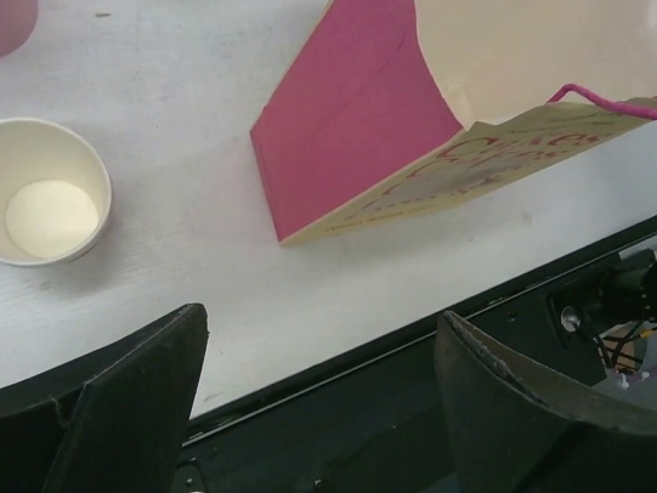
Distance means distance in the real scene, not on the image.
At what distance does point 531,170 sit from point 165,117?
1.017 ft

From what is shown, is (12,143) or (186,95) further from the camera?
(186,95)

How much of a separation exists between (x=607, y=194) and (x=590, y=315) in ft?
0.53

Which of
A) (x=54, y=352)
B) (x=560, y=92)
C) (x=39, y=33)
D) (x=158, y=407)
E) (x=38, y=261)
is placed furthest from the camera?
(x=39, y=33)

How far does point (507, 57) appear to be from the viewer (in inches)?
16.28

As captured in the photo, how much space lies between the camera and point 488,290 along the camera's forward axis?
51.5 centimetres

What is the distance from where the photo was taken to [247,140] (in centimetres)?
43.8

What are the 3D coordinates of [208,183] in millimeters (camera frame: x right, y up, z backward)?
(-105, 54, -419)

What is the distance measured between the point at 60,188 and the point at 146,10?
17.9 cm

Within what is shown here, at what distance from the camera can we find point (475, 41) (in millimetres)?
396

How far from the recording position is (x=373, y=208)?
345 millimetres

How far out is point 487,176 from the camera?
0.34 meters

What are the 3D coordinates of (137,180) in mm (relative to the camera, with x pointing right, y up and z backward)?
(-158, 55, -398)

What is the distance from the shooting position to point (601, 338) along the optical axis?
56.5 centimetres

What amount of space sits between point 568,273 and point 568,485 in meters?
0.56

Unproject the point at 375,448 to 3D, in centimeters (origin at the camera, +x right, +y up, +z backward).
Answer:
(4.4, -19.0, -44.0)

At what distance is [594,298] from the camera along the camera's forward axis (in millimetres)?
562

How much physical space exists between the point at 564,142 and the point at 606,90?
87mm

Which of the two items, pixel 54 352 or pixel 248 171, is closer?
pixel 54 352

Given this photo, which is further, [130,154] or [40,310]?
[130,154]

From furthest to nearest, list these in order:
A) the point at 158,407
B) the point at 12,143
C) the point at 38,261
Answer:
the point at 12,143
the point at 38,261
the point at 158,407

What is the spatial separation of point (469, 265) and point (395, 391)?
0.517 ft

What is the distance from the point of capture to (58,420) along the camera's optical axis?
0.235 ft
